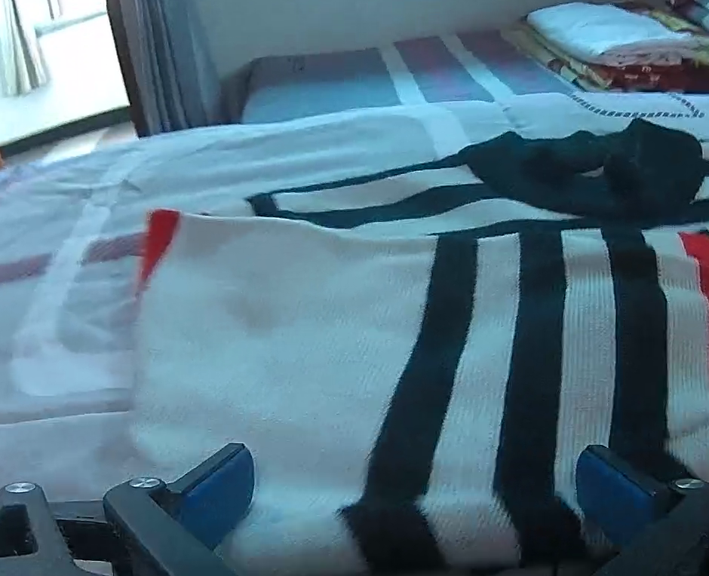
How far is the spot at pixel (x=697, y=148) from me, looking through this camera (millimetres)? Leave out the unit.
293
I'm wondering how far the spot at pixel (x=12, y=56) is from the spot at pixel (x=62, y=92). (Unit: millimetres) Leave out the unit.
423
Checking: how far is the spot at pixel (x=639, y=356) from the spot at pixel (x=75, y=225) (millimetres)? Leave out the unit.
292
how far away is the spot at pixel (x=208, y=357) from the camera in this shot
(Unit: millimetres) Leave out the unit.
184
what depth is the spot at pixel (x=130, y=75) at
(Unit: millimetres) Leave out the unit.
1593
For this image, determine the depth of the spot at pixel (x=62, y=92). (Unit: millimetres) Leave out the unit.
2942
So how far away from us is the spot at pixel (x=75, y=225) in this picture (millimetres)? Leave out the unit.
296
